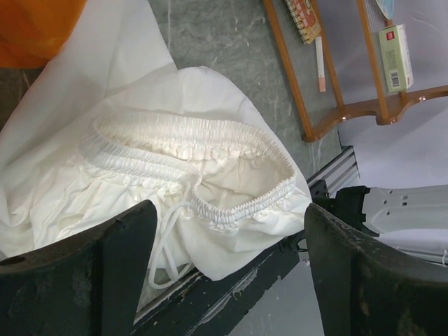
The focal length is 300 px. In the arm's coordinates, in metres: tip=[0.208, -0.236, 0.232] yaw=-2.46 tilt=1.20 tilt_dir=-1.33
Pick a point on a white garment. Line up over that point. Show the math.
White garment: pixel (171, 143)
Where the gripper would land: (90, 204)
Error right in the image ≈ 0.074 m
Error up in the image ≈ 0.064 m
Image right, in the arm's axes = (cos(yaw), sin(yaw)) = (cos(-2.46), sin(-2.46)) = (-0.777, -0.630)
Image up, in the arm's axes = (-sin(yaw), cos(yaw)) = (0.630, -0.777)
Move = error right * image right + error up * image up = 0.074 * (-0.777, -0.630) + 0.064 * (0.630, -0.777) = (-0.017, -0.096) m
Goal = tip + move = (0.208, -0.236) + (-0.017, -0.096) = (0.191, -0.332) m
Distance to move = sqrt((-0.017)^2 + (-0.096)^2) = 0.097 m
Lined up before moving (within 0.02 m)? 0.097 >= 0.02, so no
